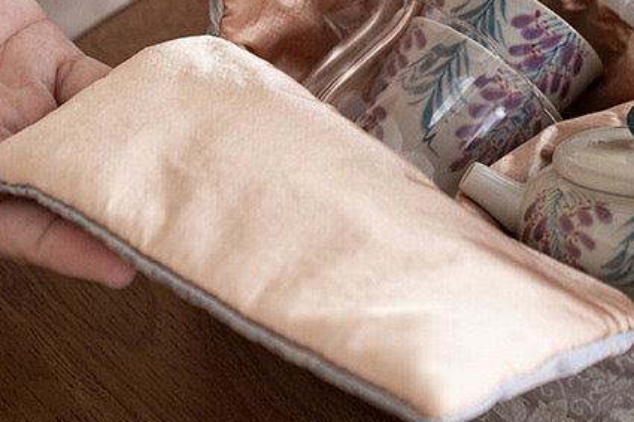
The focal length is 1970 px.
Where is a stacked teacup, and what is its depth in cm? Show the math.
Position in the image: (476, 73)
Opposite edges: (387, 142), (557, 14)
Span in the image = sqrt((557 - 387)**2 + (142 - 14)**2) = 213 px
Real span ~ 7.6 cm
Distance from the camera = focal length * real span / span in the image = 1970 * 7.6 / 213 = 70.3 cm
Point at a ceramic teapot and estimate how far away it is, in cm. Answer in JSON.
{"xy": [612, 199], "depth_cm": 63.4}
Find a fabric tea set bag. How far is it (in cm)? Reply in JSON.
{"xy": [587, 181], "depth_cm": 63.4}
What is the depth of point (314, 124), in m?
0.653
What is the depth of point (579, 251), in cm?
63.7
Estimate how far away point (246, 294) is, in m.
0.591
